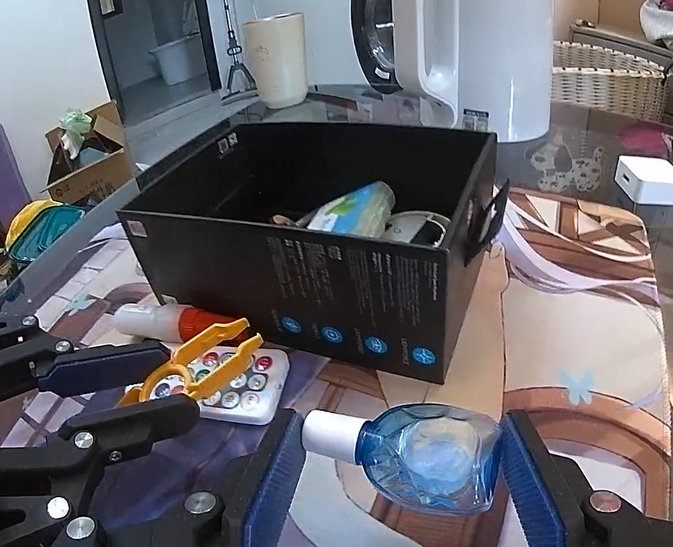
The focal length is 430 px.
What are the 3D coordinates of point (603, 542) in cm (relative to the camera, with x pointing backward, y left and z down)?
(-5.5, -4.7, 4.9)

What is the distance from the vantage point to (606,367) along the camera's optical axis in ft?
0.565

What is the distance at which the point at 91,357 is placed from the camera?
0.154 metres

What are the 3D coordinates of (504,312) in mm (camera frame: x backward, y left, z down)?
(-211, -87, 20)

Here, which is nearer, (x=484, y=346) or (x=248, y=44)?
(x=484, y=346)

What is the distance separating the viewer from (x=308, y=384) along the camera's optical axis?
0.640 ft

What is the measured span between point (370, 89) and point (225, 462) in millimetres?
546

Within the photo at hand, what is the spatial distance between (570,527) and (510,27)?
1.300 ft

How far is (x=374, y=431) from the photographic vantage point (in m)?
0.108

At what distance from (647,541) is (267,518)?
7.6cm

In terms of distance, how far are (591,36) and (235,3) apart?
200.7 cm

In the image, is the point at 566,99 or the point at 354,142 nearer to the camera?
the point at 354,142

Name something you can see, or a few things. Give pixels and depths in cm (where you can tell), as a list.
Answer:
- clip [223,374]: 16.8 cm
- white kettle [480,31]: 33.4 cm
- box [368,305]: 17.0 cm
- small white cube [652,182]: 27.1 cm
- blue clear bottle [431,456]

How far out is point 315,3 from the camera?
5.420 feet

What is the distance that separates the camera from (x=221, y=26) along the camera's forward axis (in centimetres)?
220.3

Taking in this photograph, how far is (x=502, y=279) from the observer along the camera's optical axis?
0.758ft

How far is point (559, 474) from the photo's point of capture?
0.075m

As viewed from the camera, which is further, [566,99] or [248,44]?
[566,99]
